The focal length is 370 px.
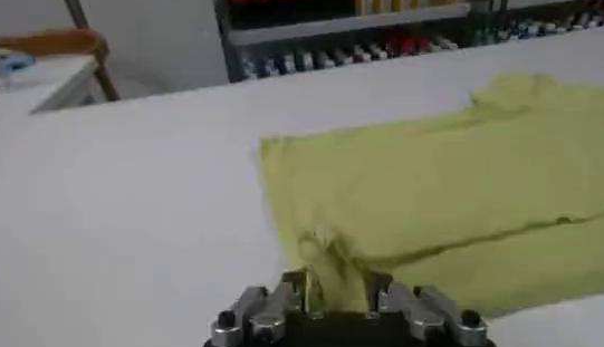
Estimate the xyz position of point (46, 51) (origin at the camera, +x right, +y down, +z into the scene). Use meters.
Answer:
(-1.002, -0.477, 1.492)

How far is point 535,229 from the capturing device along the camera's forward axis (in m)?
0.29

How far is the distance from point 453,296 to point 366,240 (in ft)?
0.26

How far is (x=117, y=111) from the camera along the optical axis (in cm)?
60.0

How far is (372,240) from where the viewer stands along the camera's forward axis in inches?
11.52

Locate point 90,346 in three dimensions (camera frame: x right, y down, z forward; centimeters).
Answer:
(-14.0, 11.5, 24.2)

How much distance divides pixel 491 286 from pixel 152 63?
1.91 metres

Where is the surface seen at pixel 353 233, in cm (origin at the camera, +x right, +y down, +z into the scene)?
(4.3, 5.0, 30.3)

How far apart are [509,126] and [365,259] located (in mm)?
268

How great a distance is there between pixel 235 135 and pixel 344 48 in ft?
3.89

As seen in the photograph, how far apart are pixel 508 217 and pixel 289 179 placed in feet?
0.67

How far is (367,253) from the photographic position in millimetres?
281

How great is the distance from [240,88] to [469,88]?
362mm

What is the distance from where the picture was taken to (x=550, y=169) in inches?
13.80

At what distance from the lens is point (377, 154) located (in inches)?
15.85

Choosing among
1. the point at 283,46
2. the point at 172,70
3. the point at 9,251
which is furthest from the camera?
the point at 172,70

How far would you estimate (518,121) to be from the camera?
43.0 centimetres

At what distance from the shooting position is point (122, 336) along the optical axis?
24.6cm

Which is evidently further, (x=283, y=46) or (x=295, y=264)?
(x=283, y=46)

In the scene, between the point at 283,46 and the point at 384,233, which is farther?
the point at 283,46

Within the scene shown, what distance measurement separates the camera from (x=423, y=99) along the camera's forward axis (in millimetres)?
519

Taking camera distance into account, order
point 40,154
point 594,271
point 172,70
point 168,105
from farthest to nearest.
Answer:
point 172,70 → point 168,105 → point 40,154 → point 594,271
